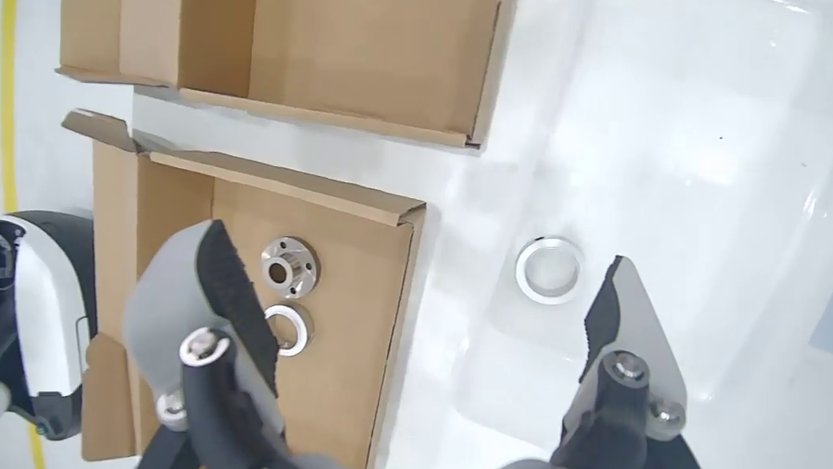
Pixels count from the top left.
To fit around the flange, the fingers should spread 6 centimetres.
